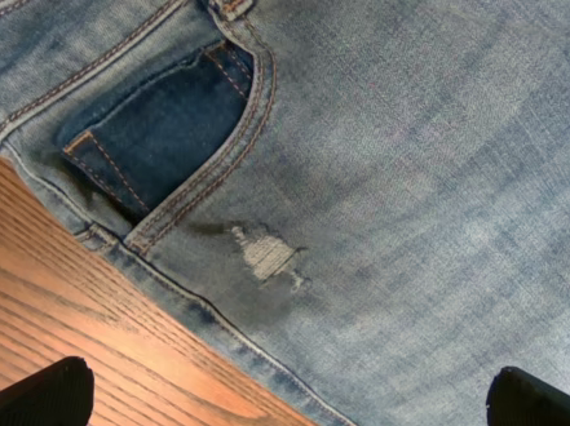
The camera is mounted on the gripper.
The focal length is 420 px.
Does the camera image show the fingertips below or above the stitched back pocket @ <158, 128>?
below
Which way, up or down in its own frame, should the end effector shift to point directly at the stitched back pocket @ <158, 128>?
up
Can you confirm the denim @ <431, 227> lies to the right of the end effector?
yes
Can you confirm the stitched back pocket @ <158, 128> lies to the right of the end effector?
no
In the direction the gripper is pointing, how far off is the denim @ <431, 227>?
9.5 centimeters
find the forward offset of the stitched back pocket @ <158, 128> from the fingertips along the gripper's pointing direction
9.8 centimeters
